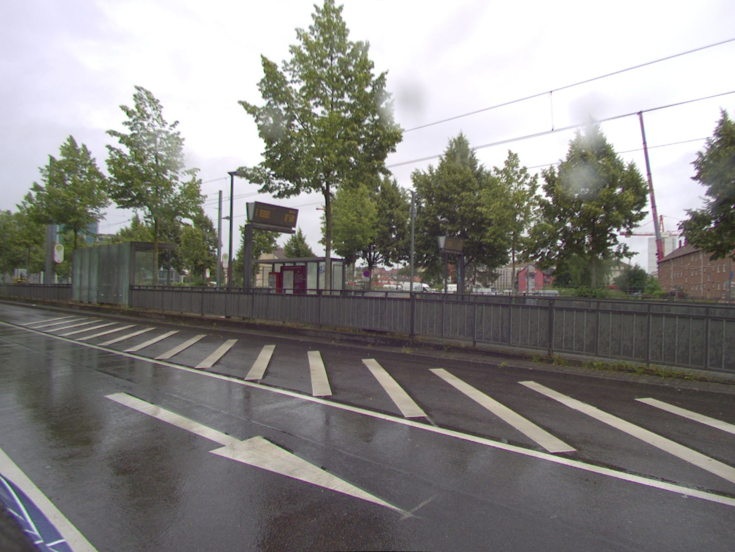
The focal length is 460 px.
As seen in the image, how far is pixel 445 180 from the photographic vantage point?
33.1 m

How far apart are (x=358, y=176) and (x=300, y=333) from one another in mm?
4099

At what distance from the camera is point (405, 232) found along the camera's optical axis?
39.3m

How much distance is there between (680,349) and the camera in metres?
6.27

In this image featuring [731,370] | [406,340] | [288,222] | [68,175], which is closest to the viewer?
[731,370]

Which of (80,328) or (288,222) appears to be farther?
(80,328)

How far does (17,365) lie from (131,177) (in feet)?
33.5

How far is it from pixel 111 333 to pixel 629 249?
28.5 meters

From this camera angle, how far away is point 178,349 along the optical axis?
34.1 feet

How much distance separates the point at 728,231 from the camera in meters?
24.8

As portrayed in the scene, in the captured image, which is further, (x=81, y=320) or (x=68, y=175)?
(x=68, y=175)

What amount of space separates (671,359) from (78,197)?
27176 mm

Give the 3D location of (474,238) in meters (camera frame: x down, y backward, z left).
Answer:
(-2.57, -32.47, -7.68)

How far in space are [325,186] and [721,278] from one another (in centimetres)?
8259

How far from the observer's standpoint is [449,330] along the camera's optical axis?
345 inches

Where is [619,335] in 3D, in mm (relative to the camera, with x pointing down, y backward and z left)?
(874, -6813, -3808)

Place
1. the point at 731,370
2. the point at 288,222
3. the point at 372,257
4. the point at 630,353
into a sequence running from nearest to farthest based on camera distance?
1. the point at 731,370
2. the point at 630,353
3. the point at 288,222
4. the point at 372,257

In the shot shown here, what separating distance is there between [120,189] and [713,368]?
18.1 m

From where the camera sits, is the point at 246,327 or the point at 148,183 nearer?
the point at 246,327

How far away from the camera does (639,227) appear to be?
93.1 ft

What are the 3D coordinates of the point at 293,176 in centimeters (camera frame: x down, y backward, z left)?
(-266, -1268, 201)

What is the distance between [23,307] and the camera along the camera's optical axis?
2765 cm

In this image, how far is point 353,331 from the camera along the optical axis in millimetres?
10651
